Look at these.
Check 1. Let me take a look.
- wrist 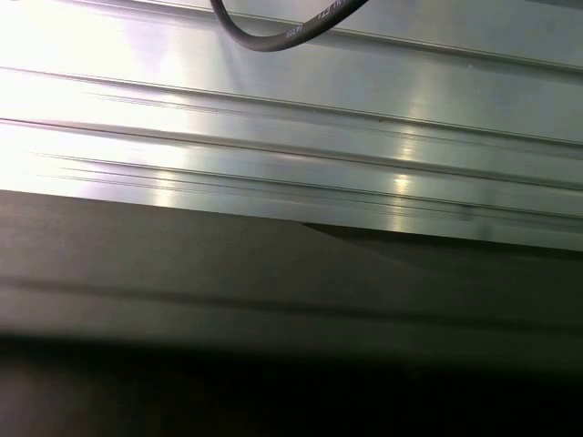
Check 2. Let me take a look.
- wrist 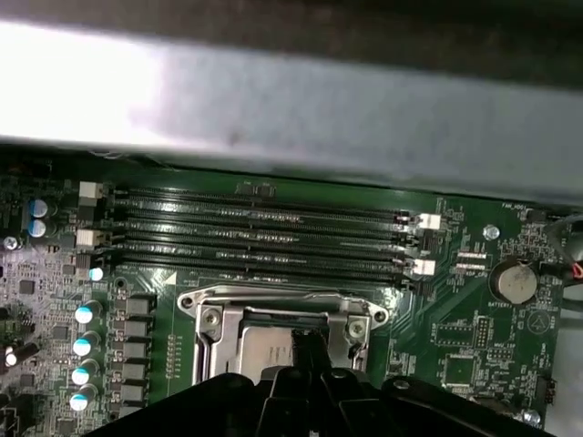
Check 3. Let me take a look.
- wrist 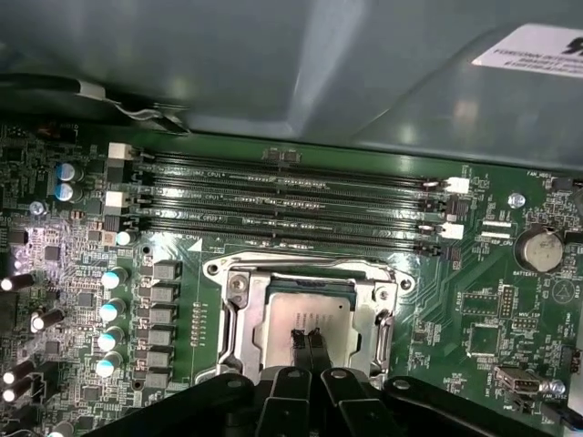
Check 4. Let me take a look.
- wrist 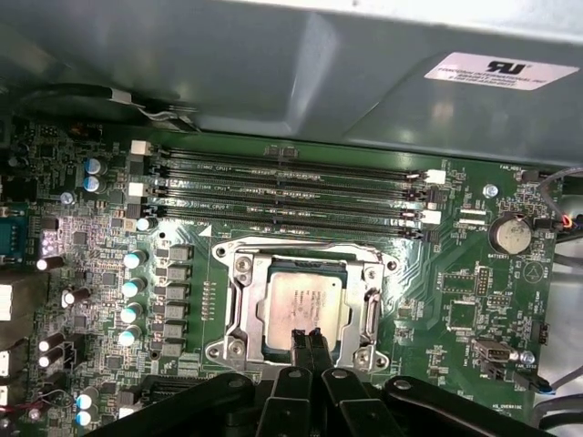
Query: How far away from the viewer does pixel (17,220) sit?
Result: 0.19 m
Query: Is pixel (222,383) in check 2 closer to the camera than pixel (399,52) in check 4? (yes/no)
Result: no
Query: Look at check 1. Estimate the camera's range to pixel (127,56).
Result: 0.19 m
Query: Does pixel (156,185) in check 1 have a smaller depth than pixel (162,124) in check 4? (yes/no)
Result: no
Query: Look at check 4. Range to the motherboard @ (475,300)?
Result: 0.21 m
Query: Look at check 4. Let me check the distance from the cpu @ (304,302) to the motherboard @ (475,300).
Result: 0.10 m
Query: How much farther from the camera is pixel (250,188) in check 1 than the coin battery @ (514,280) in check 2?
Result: 0.05 m
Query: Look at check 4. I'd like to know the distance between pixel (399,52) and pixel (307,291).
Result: 0.14 m
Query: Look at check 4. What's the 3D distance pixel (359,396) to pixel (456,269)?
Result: 0.13 m
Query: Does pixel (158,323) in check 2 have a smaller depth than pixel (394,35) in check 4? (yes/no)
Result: no
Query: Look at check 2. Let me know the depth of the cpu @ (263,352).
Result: 0.17 m
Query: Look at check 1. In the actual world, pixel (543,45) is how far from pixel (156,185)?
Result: 0.23 m
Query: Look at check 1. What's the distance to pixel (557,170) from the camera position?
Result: 0.23 m
